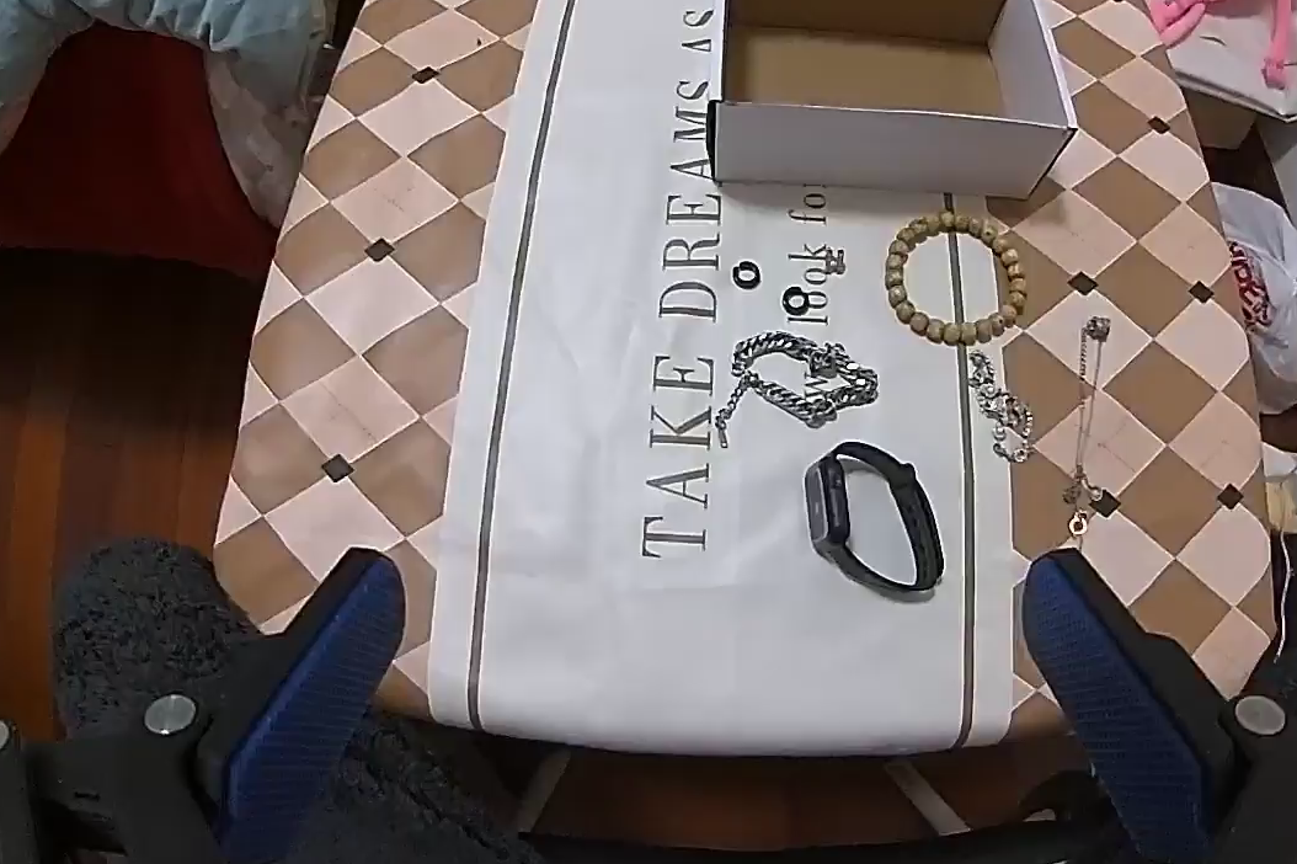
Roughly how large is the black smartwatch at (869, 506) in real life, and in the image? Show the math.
Real size ~ 7.0 cm
Edges: (859, 442), (884, 594)
Apparent size = sqrt((884 - 859)**2 + (594 - 442)**2) = 154 px
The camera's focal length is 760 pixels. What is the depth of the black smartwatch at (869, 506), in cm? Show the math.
Distance = focal length * real size / apparent size = 760 * 7.0 / 154 = 34.5 cm
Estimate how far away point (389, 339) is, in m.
0.364
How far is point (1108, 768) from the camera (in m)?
0.076
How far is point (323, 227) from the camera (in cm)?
38.8
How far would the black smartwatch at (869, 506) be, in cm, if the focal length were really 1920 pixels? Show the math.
Distance = focal length * real size / apparent size = 1920 * 7.0 / 154 = 87.3 cm
